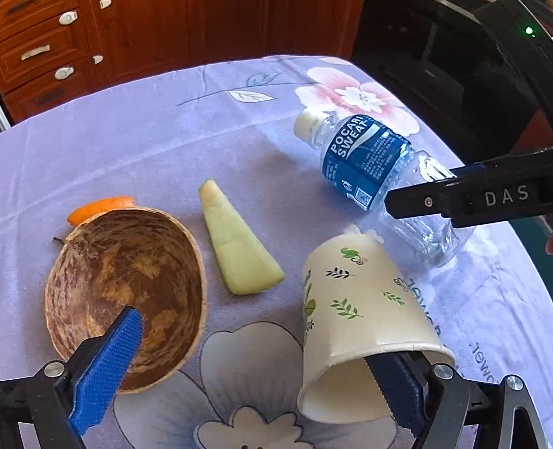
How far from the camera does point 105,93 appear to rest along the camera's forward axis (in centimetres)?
29.4

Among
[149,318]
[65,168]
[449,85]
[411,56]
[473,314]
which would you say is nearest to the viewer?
[149,318]

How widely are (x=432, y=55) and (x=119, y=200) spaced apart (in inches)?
31.49

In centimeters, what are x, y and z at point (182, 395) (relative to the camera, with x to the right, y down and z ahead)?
(-4.9, 9.4, 13.3)

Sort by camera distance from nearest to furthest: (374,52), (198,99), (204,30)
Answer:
(198,99), (374,52), (204,30)

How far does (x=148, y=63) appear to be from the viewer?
0.976 meters

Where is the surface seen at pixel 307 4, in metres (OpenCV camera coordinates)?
(0.144, -0.849, 0.883)

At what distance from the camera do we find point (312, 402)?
0.104 m

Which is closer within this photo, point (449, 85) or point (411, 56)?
point (449, 85)

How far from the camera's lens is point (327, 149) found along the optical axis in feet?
0.657

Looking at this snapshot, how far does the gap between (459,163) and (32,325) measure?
436mm

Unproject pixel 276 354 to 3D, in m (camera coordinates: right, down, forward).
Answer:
(0.001, 0.074, 0.155)

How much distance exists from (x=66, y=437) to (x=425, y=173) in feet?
0.699

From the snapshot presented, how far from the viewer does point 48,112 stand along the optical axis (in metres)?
0.270

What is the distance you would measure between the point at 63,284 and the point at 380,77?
3.128 feet

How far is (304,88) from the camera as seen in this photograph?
328mm

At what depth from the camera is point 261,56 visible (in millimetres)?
1233

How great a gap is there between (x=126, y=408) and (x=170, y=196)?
15.3cm

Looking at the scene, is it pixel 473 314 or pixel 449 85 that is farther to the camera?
pixel 449 85

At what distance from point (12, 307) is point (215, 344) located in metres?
0.158

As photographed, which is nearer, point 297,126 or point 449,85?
point 297,126

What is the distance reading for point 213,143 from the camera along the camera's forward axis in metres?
0.250

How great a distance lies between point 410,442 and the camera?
0.127 metres
